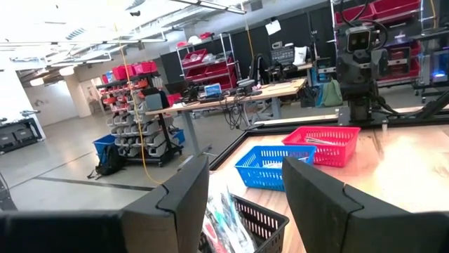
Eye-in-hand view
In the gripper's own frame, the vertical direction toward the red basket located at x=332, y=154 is down.
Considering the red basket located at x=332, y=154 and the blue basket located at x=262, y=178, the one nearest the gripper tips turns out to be the blue basket.
